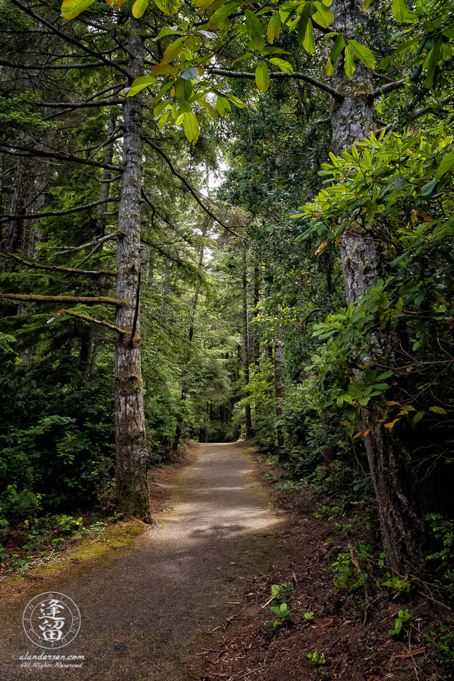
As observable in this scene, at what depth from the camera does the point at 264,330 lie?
9117 millimetres

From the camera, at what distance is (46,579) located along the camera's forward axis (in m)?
4.32

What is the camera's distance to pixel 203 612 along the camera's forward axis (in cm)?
368

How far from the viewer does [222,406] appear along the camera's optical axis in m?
32.1

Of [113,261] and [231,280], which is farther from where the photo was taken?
[231,280]

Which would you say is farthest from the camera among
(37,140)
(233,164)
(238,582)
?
(233,164)

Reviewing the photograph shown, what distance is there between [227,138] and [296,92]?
1719 mm

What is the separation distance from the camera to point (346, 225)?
2.19 meters

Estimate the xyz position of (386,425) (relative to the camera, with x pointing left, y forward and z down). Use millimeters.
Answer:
(-1065, 2273, 566)

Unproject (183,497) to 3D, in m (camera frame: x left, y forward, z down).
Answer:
(1.12, 8.87, 4.09)

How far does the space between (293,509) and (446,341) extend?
5836mm

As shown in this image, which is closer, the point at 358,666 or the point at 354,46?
the point at 354,46

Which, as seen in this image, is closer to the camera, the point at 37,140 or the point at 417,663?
the point at 417,663

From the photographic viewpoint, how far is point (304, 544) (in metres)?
5.05

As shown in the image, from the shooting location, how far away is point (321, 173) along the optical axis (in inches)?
88.6

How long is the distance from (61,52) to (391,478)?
11.0 m

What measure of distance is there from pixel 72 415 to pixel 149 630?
508 cm

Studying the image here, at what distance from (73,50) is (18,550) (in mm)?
10945

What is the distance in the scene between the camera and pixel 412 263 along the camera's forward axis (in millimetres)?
2504

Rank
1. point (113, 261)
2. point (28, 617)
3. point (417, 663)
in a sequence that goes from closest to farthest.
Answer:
point (417, 663)
point (28, 617)
point (113, 261)

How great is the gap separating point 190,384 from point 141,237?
9.41 meters

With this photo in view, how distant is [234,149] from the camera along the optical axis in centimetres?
758

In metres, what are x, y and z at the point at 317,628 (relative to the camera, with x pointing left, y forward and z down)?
(-0.79, 2.99, 2.52)
